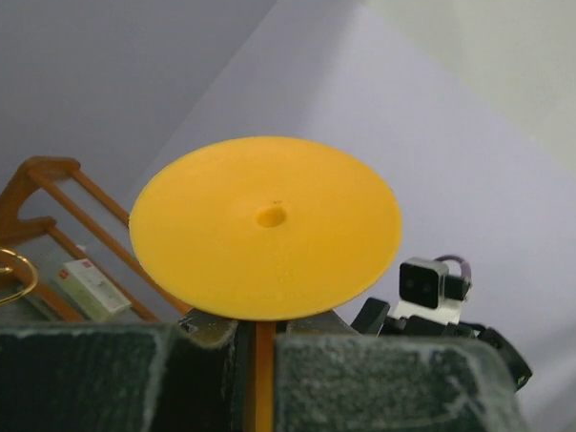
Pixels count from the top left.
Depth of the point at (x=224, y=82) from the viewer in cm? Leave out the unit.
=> 86.7
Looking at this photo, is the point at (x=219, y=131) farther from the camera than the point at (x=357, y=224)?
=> yes
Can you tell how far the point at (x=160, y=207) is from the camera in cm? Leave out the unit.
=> 10.2
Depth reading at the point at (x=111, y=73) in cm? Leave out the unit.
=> 67.3
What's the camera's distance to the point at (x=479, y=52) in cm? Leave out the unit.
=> 77.0
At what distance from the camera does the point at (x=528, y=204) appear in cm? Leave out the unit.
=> 72.4
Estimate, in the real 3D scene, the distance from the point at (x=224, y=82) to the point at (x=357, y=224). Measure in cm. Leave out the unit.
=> 84.6
